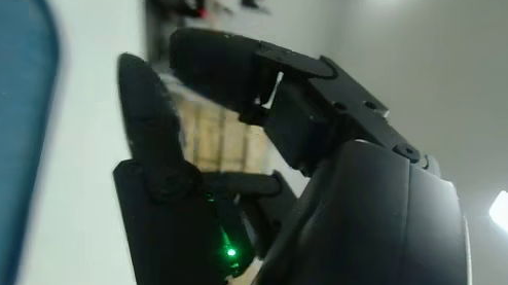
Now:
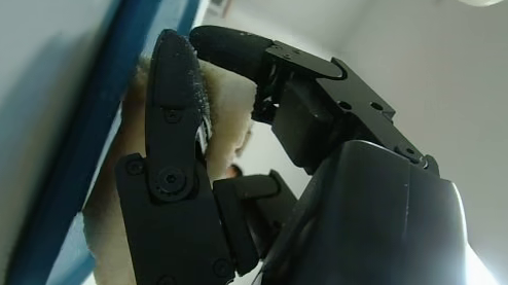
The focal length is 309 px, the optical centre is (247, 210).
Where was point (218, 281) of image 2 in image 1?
on the gripper
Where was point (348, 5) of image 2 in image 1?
[320, 36]
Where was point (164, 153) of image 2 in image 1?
on the gripper
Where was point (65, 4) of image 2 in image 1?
out of view
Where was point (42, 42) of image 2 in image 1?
out of view
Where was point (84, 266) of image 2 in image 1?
out of view
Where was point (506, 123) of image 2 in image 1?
out of view
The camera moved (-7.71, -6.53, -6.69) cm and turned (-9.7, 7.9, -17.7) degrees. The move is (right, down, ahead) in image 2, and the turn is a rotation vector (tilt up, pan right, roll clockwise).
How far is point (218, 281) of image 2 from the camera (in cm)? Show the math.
Same point in image 1: it moves with the camera, so can't triangulate
Depth by eye ≈ 7.4 cm
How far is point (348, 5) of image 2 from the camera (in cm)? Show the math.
Same point in image 1: (320, 36)
Lens distortion: small
Without the rotation = (320, 36) rotated by (9.7, -7.9, 17.7) degrees = (343, -4)
Parallax in y = -4 - 5 = -9 px, too small to triangulate
Depth by eye ≈ 388.6 cm
